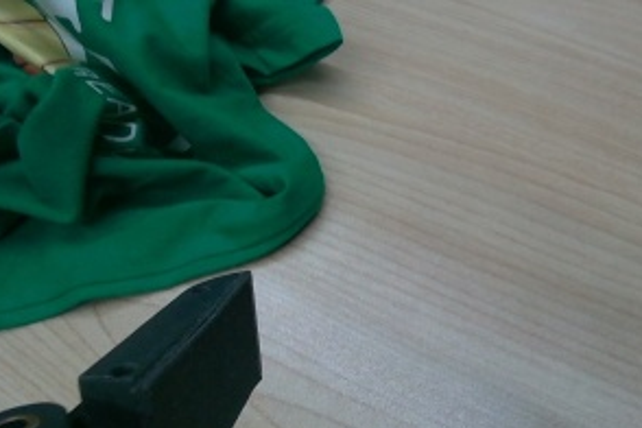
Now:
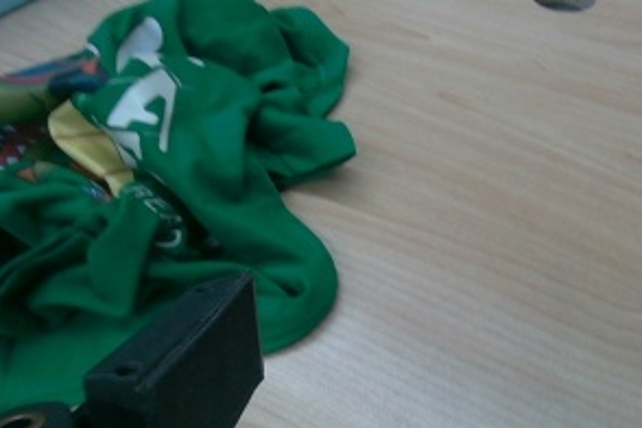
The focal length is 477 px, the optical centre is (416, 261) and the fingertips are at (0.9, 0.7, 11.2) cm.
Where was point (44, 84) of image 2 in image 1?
out of view
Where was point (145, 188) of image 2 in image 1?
[89, 71]
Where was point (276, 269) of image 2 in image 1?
[250, 169]
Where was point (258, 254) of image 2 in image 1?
[230, 152]
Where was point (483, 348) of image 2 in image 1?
[495, 253]
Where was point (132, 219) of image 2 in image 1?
[70, 99]
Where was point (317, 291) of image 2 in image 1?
[299, 191]
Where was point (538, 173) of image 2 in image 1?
[552, 70]
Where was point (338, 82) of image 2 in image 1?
out of view
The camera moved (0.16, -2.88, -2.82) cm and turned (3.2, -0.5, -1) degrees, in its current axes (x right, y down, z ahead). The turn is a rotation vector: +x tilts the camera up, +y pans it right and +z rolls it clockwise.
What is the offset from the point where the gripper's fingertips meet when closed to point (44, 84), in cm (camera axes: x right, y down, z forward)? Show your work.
Match in image 1: out of view, so can't triangulate
Depth by eye ≈ 21.1 cm
Right of the camera ≈ -16.6 cm
Down from the camera ≈ -8.0 cm
From the fingertips = (right, down, depth) − fingertips = (-16.6, -8.0, 21.1) − (0.9, 0.7, 11.2) = (-17.5, -8.7, 9.9) cm
Between the fingers? no
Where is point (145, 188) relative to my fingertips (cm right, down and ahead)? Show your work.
Match in image 1: (89, 71)
Lens distortion: small
Corrected for the turn = (89, 71) rotated by (-3.2, 0.5, 1) degrees = (105, 97)
Parallax in y = 97 − 188 = -91 px
Pixels from centre = 97 − 261 = -164 px
Depth = (focal length × move down − pixels from centre × move ahead) / parallax = (477 × (-2.88) − (-164) × (-2.82)) / (-91) = (-1373.76 − 462.48) / (-91) = -1836.24 / (-91) = 20.2 cm
Right of the camera = (x − centre x) × depth / focal length = (145 − 416) × 20.2 / 477 = -11.5 cm
Down from the camera = (y − centre y) × depth / focal length = (188 − 261) × 20.2 / 477 = -3.1 cm
From the fingertips = (right, down, depth) − fingertips = (-11.5, -3.1, 20.2) − (0.9, 0.7, 11.2) = (-12.4, -3.8, 9.0) cm
Between the fingers? no
